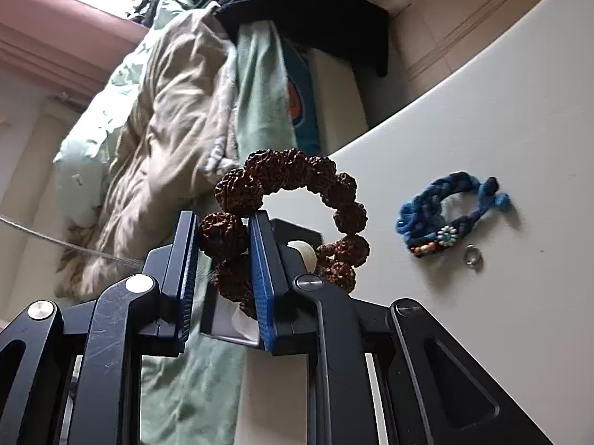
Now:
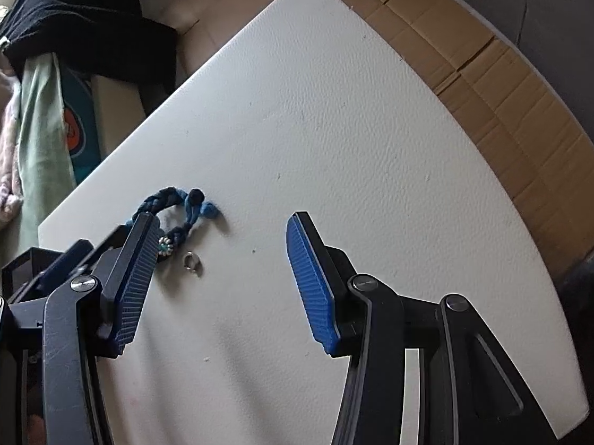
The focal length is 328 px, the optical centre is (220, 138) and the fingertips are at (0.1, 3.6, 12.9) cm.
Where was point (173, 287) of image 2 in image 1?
[443, 282]
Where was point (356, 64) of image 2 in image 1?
out of view
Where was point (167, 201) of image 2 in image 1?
[457, 186]
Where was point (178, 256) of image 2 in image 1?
[457, 248]
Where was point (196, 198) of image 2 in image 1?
[492, 187]
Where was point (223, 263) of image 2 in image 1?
[509, 261]
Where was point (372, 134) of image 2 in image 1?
out of view
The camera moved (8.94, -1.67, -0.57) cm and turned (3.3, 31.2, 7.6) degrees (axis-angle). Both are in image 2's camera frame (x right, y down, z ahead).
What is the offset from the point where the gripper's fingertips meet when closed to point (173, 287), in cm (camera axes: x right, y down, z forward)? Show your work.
Same point in image 1: (443, 282)
Lens distortion: too large to triangulate
Depth by eye ≈ 22.2 cm
Right of the camera ≈ -3.4 cm
Down from the camera ≈ 11.0 cm
From the fingertips = (right, down, depth) − fingertips = (-3.4, 11.0, 22.2) − (0.1, 3.6, 12.9) = (-3.5, 7.4, 9.3) cm
If I closed now, would that point be between the fingertips? no
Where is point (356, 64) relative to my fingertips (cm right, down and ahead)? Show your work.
Same point in image 1: out of view, so can't triangulate
Depth by eye ≈ 18.4 cm
Right of the camera ≈ 8.3 cm
Down from the camera ≈ -4.5 cm
From the fingertips = (right, down, depth) − fingertips = (8.3, -4.5, 18.4) − (0.1, 3.6, 12.9) = (8.2, -8.1, 5.5) cm
If I closed now, would that point be between the fingertips? no
